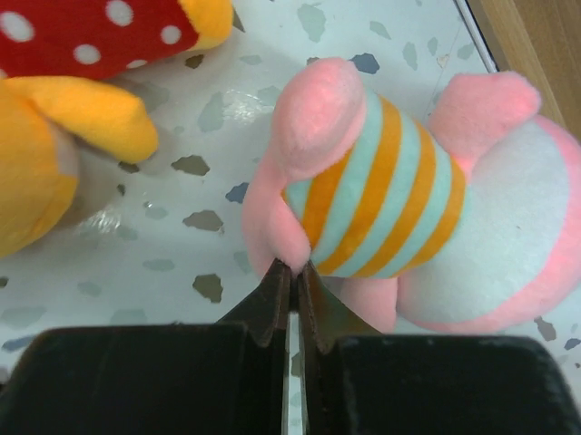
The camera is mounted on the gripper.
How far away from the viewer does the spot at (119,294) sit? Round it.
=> 0.19 m.
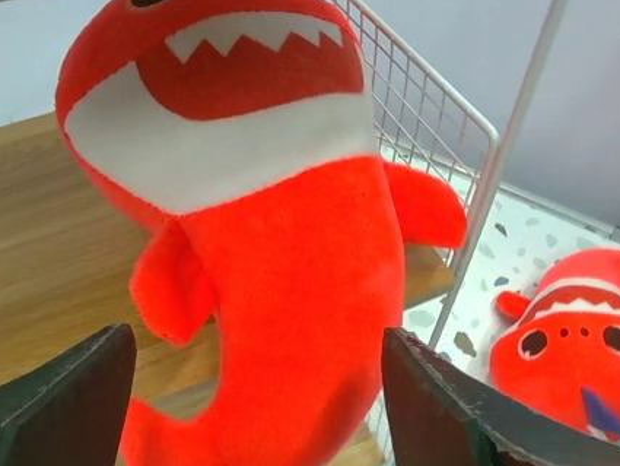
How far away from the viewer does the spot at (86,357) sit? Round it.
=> 0.12 m.
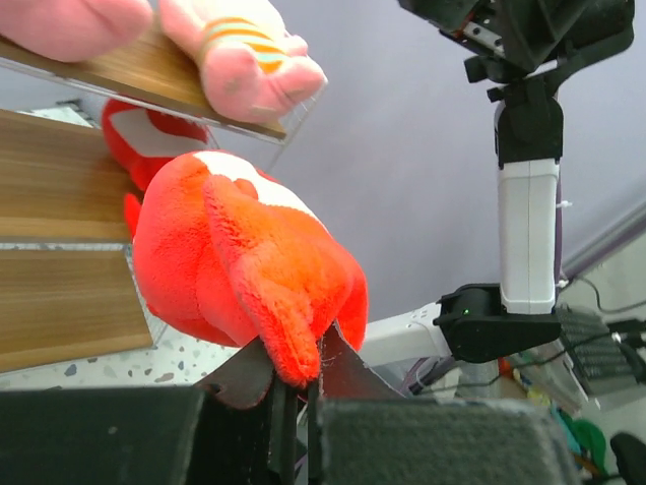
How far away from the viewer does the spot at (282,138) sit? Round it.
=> 0.41 m.
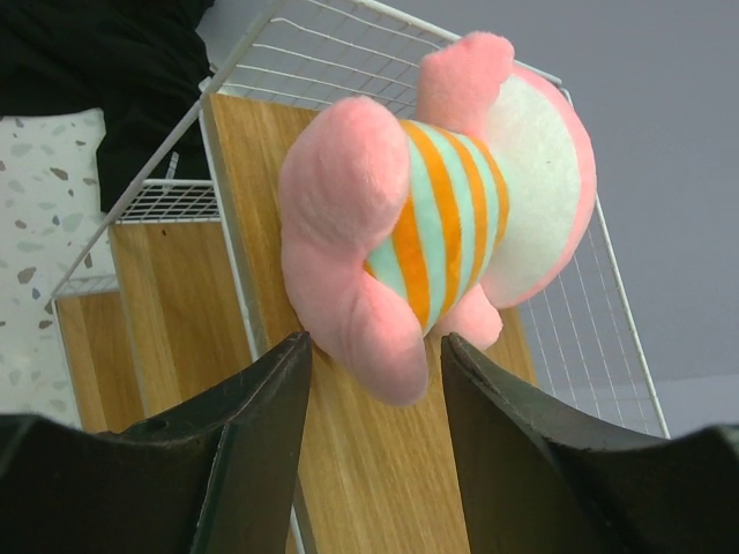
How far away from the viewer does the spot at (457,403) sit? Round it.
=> 0.12 m.
